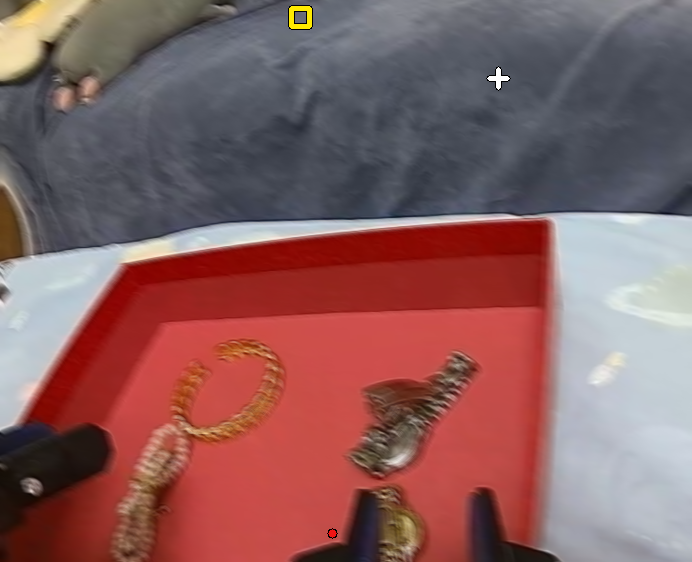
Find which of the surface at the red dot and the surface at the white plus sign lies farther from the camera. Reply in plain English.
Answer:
In terms of distance to the camera, between the surface at the red dot and the surface at the white plus sign the larger belongs to the surface at the white plus sign.
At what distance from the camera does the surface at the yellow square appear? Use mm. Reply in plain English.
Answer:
The surface at the yellow square lies at roughly 920 mm from the camera.
